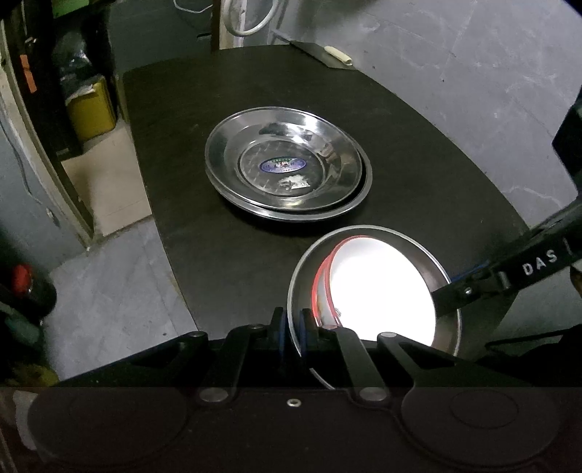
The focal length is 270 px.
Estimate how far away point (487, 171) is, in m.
0.38
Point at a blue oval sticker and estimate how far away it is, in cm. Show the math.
Location: (282, 166)
Opposite edges: (259, 165), (306, 165)
Apparent size = 306 − 259 = 47 px
Actual size ≈ 5.0 cm
Depth = focal length × actual size / apparent size = 270 × 5.0 / 47 = 28.7 cm
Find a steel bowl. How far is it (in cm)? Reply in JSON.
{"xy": [442, 271], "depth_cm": 18.2}
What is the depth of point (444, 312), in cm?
17.0
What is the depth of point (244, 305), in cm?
20.6
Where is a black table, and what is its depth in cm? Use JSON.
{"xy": [418, 146], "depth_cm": 37.1}
